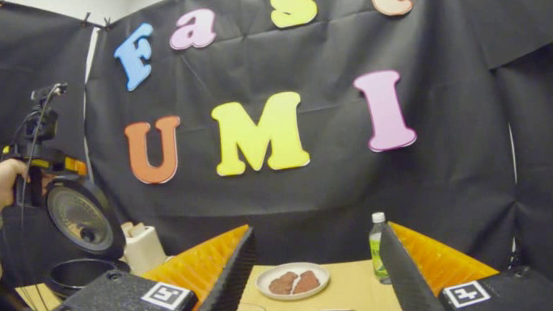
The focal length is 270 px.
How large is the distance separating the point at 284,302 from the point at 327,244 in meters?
0.361

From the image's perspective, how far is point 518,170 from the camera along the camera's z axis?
0.606 meters

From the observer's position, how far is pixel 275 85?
3.049 feet

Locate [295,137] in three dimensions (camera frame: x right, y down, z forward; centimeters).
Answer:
(6.5, -6.9, 90.3)

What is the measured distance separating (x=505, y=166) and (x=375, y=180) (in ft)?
1.620

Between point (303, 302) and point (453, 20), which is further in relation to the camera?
point (453, 20)

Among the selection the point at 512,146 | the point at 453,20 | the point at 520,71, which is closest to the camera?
the point at 520,71

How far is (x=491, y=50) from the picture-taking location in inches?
23.83

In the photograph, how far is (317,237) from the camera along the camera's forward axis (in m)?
0.874

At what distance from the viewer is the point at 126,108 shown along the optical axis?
42.09 inches

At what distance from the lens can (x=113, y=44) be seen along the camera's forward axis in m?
1.088

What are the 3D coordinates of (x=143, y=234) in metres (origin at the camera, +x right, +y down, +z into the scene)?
(-0.468, 0.320, 0.784)

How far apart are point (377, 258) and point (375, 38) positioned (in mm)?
827

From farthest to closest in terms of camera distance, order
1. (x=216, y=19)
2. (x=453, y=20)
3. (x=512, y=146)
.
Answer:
(x=216, y=19) → (x=453, y=20) → (x=512, y=146)

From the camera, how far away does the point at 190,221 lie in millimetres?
978

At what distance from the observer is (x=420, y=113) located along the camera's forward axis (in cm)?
77.3

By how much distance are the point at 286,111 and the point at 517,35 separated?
86.5 cm

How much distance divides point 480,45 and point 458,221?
74.6 centimetres

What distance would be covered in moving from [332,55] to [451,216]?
79.0 cm

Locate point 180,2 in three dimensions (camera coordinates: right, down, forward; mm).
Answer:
(-512, -819, 1015)

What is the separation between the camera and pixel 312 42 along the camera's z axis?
2.898 feet

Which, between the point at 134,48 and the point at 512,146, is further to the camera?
the point at 134,48
